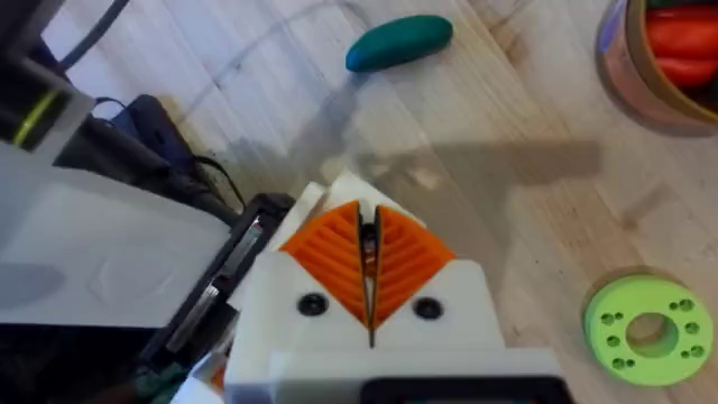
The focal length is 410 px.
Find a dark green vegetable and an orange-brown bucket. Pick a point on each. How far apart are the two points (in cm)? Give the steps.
Dark green vegetable: at (399, 42), depth ≈ 32.8 cm
Orange-brown bucket: at (623, 77), depth ≈ 28.8 cm
Difference across the image ≈ 15.9 cm
Depth difference = 32.8 - 28.8 = 4.0 cm
Total distance = sqrt(difference across the image^2 + depth difference^2) = sqrt(15.9^2 + 4.0^2) = 16.4 cm
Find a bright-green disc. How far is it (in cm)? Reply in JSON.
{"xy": [644, 326], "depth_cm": 34.5}
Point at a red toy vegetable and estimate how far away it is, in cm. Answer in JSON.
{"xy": [679, 33], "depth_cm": 26.8}
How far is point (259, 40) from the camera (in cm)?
38.6
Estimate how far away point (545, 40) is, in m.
0.341
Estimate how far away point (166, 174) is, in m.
0.211
